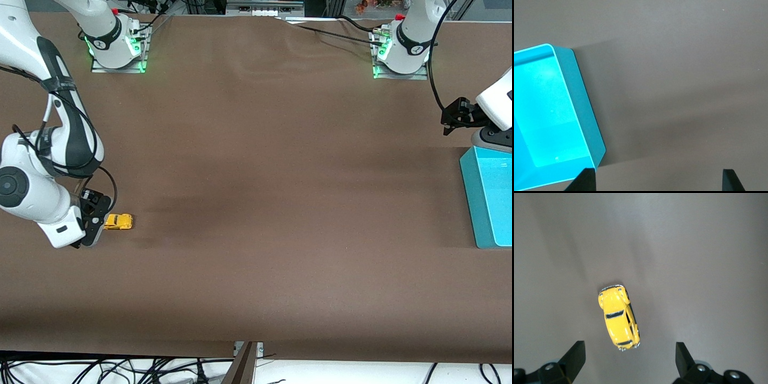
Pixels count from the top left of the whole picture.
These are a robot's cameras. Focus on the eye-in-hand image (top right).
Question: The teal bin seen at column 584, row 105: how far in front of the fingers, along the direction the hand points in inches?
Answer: 14.7

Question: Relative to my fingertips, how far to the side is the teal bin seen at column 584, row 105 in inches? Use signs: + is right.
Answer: -8.5

